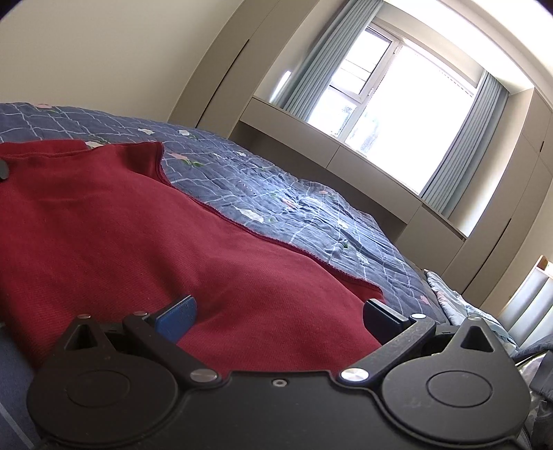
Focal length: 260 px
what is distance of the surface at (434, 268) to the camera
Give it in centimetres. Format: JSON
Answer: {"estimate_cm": 162}
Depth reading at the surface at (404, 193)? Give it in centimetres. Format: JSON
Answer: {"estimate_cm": 155}
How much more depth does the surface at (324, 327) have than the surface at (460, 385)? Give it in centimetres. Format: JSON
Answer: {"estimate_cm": 13}
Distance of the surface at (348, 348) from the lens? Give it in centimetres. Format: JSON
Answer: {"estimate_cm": 16}
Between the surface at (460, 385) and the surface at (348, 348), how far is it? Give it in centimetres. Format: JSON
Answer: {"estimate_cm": 13}
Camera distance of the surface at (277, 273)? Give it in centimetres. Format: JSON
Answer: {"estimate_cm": 21}
